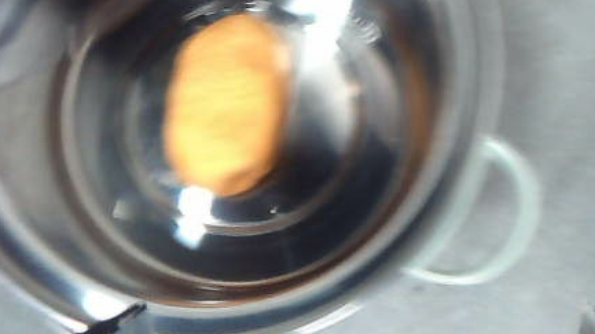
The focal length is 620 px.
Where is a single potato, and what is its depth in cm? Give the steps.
Pixel: (231, 101)
Endpoints: (211, 189), (243, 14)
Size in the image = √((243 - 211)² + (189 - 14)²) = 178 px
Actual size ≈ 8.8 cm
Depth = focal length · actual size / size in the image = 620 · 8.8 / 178 = 30.7 cm
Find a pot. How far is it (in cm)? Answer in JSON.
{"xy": [470, 39], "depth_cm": 27.7}
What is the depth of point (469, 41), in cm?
27.7
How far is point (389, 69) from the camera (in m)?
0.340
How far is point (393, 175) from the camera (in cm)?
32.4
